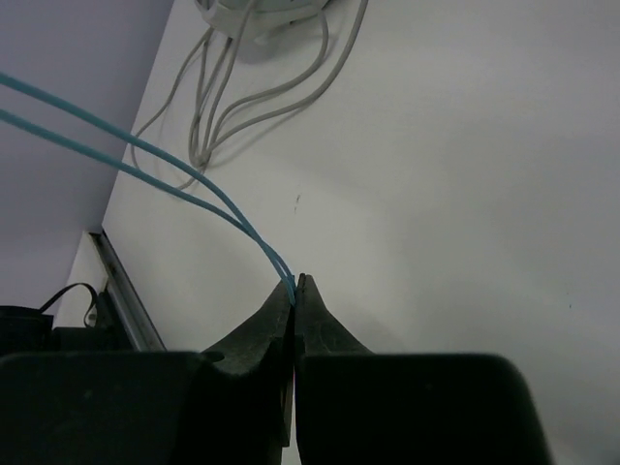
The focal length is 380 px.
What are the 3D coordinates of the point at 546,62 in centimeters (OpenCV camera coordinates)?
(10.1, -7.4, 16.3)

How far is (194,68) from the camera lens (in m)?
0.445

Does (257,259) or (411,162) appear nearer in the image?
(411,162)

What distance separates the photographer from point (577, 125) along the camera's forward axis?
0.150 meters

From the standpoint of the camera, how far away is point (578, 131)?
0.491ft

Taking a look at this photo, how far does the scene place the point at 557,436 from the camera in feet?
0.449

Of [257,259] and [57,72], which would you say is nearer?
[257,259]

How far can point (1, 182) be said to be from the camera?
56.0cm

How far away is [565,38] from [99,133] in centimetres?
64.5

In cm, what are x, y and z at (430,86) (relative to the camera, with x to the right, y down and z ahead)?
(6.4, -8.0, 20.4)

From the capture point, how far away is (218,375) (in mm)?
39

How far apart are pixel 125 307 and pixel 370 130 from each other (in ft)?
1.237

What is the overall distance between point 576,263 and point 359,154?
129 mm

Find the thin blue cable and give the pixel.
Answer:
(254,237)

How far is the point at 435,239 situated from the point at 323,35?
17.8 centimetres

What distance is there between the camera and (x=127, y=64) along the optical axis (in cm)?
60.1

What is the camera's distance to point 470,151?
0.181m

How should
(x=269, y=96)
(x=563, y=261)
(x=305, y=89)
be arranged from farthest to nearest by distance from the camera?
(x=269, y=96) > (x=305, y=89) > (x=563, y=261)
